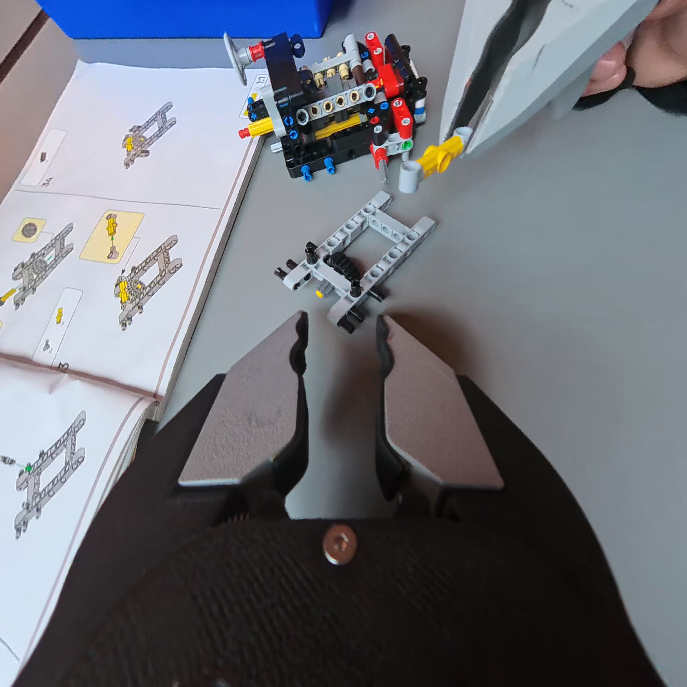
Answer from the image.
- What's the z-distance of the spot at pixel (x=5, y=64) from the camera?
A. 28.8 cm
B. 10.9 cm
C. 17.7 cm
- A
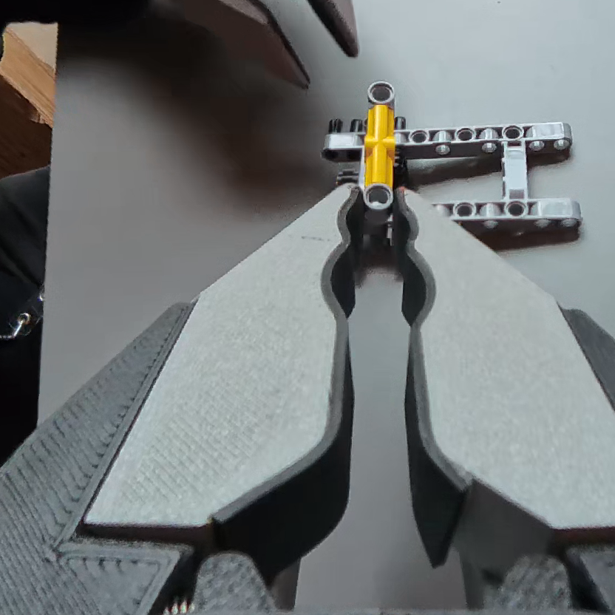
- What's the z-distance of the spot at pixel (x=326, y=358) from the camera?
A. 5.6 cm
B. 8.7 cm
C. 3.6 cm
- B
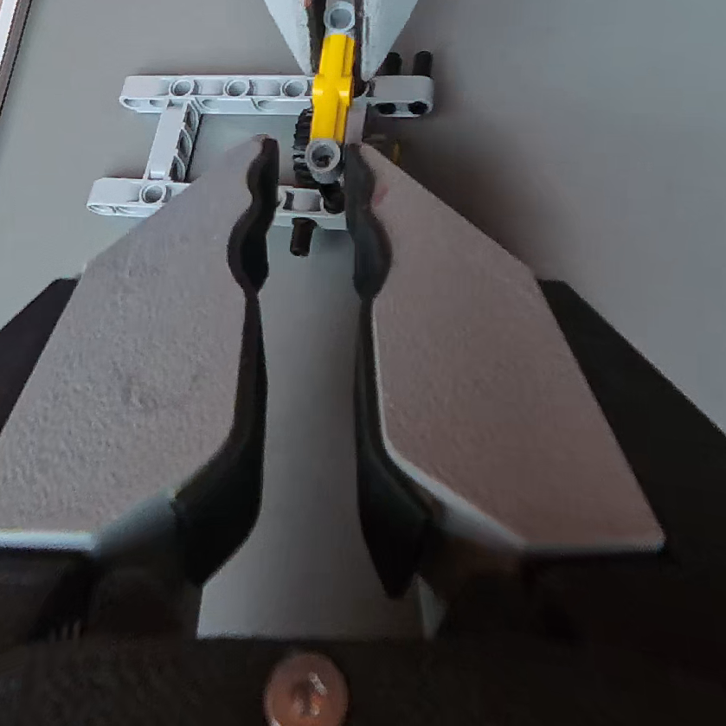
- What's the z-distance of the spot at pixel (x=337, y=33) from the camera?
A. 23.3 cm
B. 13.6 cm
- B
